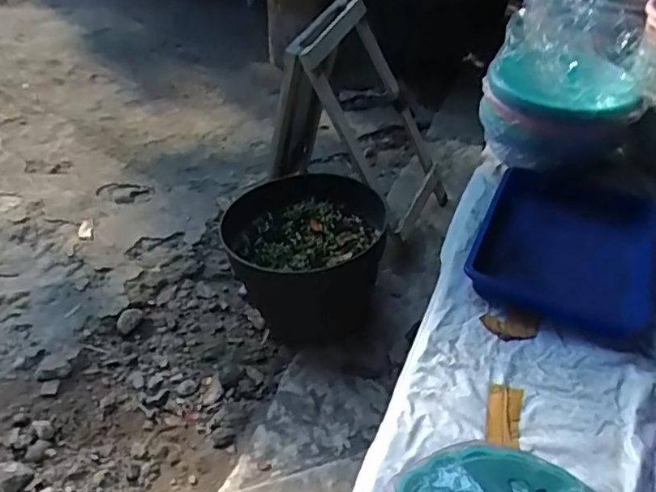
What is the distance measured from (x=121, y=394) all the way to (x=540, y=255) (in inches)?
36.27

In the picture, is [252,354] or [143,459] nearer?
[143,459]

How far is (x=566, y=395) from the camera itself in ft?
2.738

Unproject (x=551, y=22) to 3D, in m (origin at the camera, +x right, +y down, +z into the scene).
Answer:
(0.411, -0.411, 1.180)

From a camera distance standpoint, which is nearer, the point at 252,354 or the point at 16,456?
the point at 16,456

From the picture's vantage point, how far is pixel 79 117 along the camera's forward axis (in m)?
2.196

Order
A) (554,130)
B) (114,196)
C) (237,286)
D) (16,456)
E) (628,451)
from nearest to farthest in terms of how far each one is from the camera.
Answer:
(628,451)
(554,130)
(16,456)
(237,286)
(114,196)

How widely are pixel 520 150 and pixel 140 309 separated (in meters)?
0.973

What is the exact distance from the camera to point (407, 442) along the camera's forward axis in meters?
0.767

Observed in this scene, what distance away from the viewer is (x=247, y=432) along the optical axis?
130.7cm

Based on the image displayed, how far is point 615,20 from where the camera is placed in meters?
1.114

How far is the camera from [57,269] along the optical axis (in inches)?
63.77

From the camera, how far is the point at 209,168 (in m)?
1.970

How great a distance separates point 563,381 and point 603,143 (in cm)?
48.8

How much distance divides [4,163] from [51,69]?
0.653 m

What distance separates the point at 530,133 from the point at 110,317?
1.041 meters

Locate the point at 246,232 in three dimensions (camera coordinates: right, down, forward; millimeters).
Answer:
(-186, -31, 1445)

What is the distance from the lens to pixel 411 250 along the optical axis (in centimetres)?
165.2

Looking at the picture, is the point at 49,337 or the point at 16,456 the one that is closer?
the point at 16,456

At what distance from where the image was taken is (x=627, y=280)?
0.989m

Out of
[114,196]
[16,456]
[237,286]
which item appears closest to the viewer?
[16,456]

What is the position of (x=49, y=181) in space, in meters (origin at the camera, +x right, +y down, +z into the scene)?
(-0.802, -0.187, 1.821)

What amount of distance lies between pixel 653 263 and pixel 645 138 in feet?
0.883
